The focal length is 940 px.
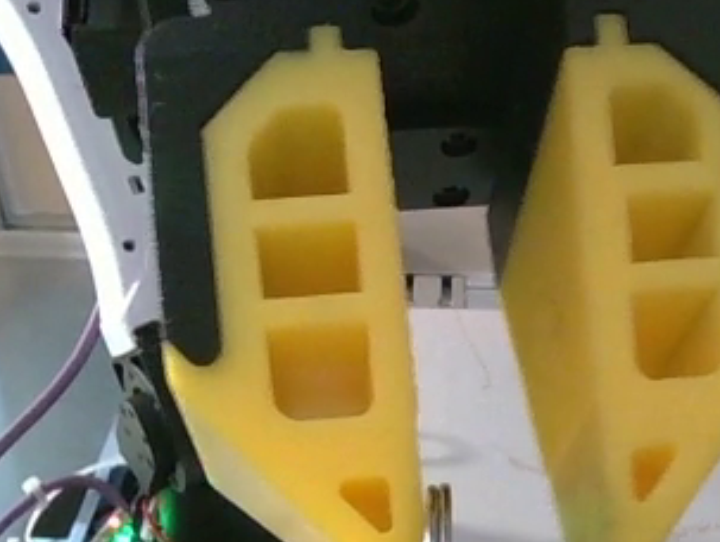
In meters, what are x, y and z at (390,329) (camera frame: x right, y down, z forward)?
(0.003, 0.006, 0.099)

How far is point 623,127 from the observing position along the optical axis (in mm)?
110

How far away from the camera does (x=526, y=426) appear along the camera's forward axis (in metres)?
0.57

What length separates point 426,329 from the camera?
2.141 feet

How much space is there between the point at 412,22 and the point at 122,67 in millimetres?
43

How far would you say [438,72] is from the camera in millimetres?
138

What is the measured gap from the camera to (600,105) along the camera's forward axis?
0.10 m

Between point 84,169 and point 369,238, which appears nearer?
point 369,238

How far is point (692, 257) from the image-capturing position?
0.11 metres

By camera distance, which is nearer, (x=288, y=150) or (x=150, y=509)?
(x=288, y=150)

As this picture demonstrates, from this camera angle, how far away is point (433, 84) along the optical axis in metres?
0.14

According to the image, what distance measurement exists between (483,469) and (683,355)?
45.1 cm

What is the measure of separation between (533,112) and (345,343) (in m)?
0.04

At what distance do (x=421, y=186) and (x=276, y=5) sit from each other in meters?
0.06

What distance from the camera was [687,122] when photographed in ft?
0.35

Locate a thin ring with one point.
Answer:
(438,526)

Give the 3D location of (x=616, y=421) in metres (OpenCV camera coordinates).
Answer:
(0.028, 0.016, 0.099)

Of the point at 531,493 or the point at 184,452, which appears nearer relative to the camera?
the point at 184,452
